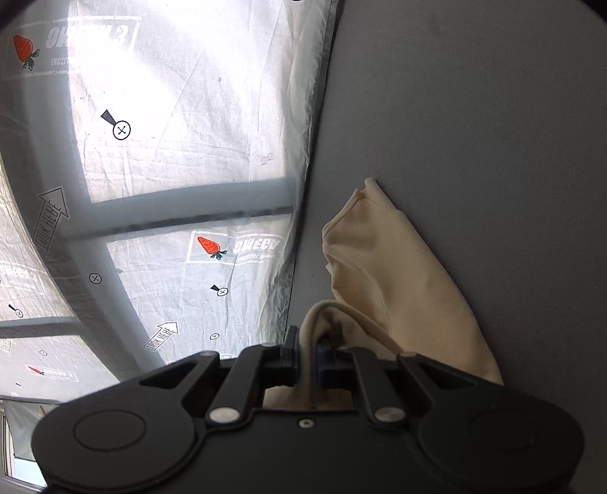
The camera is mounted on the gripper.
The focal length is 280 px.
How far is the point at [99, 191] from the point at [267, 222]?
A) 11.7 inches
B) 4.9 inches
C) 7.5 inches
A) 11.7 inches
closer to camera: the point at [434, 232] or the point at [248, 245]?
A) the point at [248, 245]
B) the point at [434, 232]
B) the point at [434, 232]
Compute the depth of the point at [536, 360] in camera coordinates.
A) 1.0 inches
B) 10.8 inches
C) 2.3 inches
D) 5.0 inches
D) 5.0 inches
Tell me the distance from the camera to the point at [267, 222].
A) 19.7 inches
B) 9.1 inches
A) 19.7 inches
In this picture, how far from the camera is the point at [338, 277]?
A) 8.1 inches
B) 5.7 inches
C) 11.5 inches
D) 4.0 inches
C) 11.5 inches
